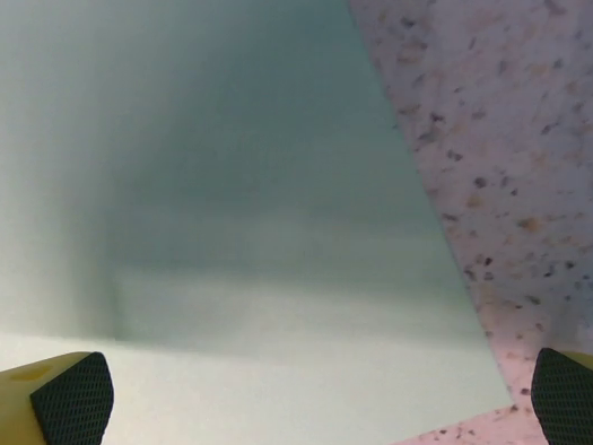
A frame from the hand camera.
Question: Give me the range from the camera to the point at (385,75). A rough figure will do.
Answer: The camera is 8cm from the point at (385,75).

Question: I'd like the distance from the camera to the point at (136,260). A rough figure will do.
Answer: Maybe 10cm.

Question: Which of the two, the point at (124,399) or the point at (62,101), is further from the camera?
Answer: The more distant is the point at (124,399).

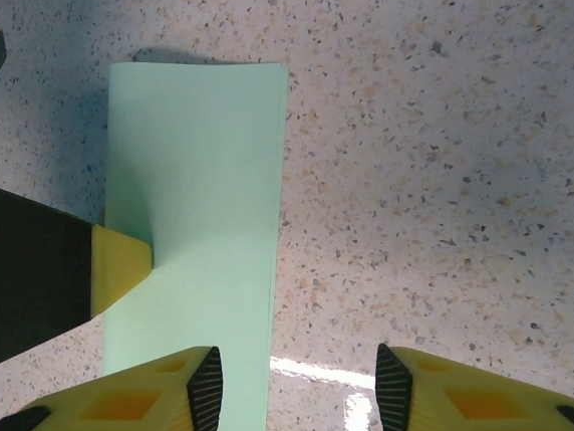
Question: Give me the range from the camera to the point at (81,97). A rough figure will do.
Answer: The camera is 22cm from the point at (81,97).

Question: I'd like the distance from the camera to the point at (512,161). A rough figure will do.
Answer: Maybe 13cm.

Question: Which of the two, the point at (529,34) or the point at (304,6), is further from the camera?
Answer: The more distant is the point at (304,6).

